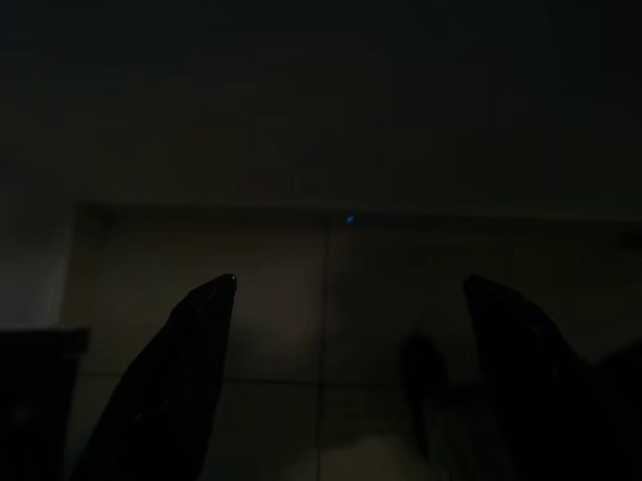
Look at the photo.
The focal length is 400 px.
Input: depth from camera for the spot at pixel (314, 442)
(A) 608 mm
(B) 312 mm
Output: A
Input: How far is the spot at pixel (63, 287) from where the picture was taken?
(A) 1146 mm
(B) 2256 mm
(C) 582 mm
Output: C
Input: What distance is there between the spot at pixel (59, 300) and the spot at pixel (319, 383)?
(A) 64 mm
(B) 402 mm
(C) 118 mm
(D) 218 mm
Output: B
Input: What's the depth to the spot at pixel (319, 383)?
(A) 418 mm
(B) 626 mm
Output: B
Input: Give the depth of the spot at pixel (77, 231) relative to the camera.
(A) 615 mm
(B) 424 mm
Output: A
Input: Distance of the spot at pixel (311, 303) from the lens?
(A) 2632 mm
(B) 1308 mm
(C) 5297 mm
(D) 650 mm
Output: D
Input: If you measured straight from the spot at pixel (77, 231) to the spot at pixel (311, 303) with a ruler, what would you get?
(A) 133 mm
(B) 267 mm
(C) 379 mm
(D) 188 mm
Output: C
